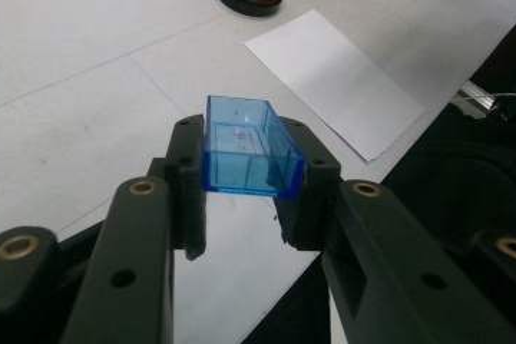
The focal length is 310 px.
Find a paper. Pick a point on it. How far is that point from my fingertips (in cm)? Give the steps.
Where the fingertips would meet: at (230, 158), depth ≈ 10.8 cm
Paper: at (316, 60), depth ≈ 28.6 cm
Ahead = object depth - fingertip depth = 28.6 - 10.8 = 17.8 cm
Right of the fingertips ≈ 8.7 cm
Down from the fingertips ≈ -9.8 cm
Distance = √(ahead² + right² + down²) = √(17.8² + 8.7² + (-9.8)²) = 22.1 cm
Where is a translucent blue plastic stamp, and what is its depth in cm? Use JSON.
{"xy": [265, 159], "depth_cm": 8.6}
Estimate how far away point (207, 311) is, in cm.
16.5
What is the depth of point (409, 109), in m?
0.28
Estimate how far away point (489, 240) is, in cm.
6.1
